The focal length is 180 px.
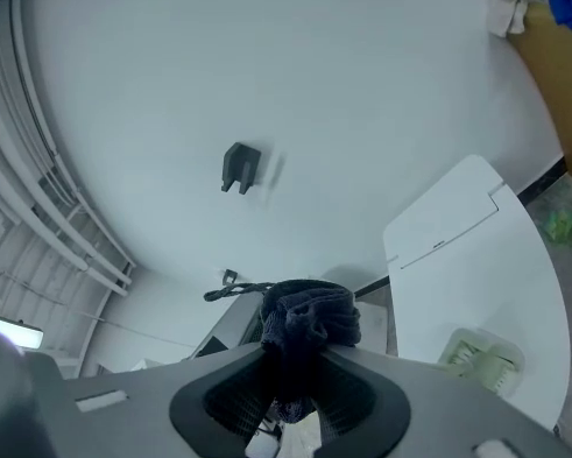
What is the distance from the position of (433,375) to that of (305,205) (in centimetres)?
74.6

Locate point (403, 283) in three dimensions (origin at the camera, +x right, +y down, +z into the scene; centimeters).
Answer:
(33.9, 14.9, 42.7)

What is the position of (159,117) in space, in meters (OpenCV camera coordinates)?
(-0.496, -0.457, 0.566)

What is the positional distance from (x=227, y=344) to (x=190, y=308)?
2655 millimetres

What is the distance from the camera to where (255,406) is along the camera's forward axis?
0.220ft

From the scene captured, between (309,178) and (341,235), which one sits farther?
(341,235)

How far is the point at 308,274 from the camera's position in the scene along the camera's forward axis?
1.218 metres

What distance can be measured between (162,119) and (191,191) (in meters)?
0.374

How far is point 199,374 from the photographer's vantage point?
0.175 feet

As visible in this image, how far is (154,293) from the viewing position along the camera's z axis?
6.989 feet

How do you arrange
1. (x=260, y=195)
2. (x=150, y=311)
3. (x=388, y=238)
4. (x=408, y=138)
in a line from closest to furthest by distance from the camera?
(x=408, y=138), (x=388, y=238), (x=260, y=195), (x=150, y=311)

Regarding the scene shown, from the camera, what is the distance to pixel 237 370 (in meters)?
0.061

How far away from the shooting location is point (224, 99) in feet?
1.649

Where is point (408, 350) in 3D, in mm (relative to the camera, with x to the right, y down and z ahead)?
(304, 290, 313)

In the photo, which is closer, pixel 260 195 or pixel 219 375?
pixel 219 375

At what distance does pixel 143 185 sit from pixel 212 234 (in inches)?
20.72

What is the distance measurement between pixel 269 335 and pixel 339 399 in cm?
5.1

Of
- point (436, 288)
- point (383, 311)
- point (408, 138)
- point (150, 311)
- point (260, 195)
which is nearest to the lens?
point (436, 288)

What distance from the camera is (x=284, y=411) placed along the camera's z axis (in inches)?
3.11

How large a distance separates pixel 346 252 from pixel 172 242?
137.4 cm

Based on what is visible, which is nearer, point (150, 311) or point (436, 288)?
point (436, 288)

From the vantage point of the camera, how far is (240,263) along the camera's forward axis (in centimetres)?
135.1

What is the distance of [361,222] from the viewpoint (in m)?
0.752
